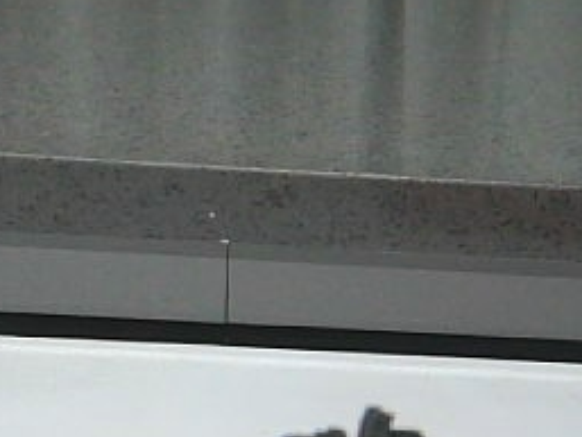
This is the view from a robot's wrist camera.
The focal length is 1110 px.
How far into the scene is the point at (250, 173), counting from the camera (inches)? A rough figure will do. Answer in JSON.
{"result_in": 21}

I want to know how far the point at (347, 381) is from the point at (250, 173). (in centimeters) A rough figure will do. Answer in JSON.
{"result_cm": 11}

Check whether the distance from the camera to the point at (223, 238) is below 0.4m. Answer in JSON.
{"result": false}

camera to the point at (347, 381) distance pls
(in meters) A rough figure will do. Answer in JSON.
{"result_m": 0.54}

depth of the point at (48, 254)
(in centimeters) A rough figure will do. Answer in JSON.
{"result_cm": 57}

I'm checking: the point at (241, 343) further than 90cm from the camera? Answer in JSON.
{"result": false}

